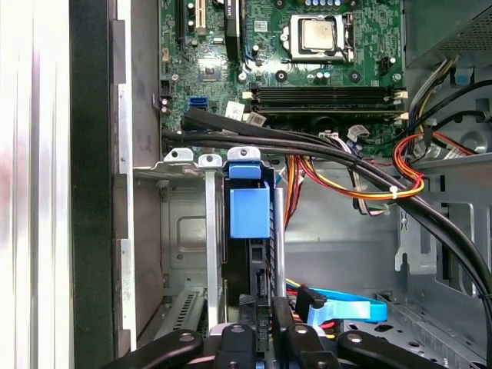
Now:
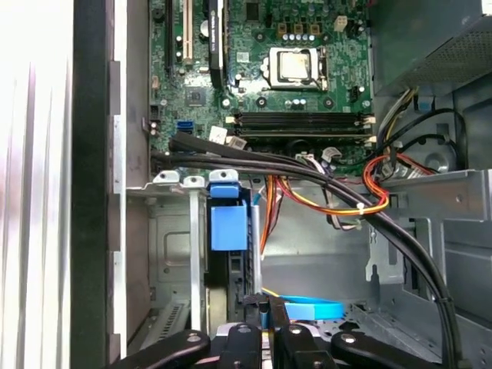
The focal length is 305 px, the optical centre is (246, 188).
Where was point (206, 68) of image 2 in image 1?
[220, 39]
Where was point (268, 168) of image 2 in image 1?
[290, 147]
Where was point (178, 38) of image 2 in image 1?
[190, 6]
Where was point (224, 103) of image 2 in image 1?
[241, 77]
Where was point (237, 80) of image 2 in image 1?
[255, 51]
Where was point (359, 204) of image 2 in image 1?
[392, 187]
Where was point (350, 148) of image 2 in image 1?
[378, 127]
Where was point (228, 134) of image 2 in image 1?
[245, 110]
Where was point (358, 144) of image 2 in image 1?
[387, 122]
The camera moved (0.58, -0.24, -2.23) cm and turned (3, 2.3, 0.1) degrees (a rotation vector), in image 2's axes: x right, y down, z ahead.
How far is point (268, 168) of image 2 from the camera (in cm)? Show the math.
In image 1: (290, 147)
Lens distortion: small
Without the rotation = (290, 147) rotated by (-3, -2.3, -0.1) degrees = (277, 163)
Parallax in x = 277 - 268 = 9 px, too small to triangulate
Depth by eye ~ 26.0 cm
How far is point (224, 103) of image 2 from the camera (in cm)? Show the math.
In image 1: (241, 77)
Lens distortion: small
Without the rotation = (241, 77) rotated by (-3, -2.3, -0.1) degrees = (229, 95)
Parallax in y = 95 - 103 = -8 px, too small to triangulate
Depth by eye ~ 32.6 cm
